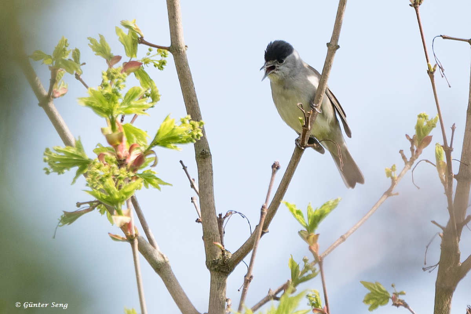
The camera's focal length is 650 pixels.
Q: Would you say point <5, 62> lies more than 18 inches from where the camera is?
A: no
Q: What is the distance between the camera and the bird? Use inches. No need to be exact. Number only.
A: 19
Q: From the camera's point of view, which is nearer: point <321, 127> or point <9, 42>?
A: point <9, 42>
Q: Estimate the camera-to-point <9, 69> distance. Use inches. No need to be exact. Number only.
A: 10
